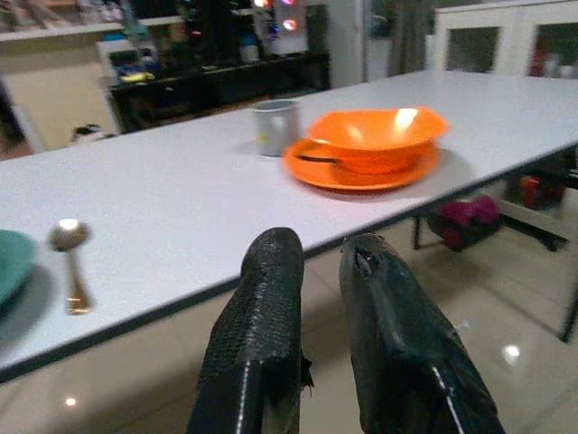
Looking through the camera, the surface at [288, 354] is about 57 mm away.
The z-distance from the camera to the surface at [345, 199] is 435 mm.
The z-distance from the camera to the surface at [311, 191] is 461 mm.
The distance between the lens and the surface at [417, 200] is 417 mm.
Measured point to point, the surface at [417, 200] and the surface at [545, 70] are 1168 mm apart.
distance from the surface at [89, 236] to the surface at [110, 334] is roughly 147 mm
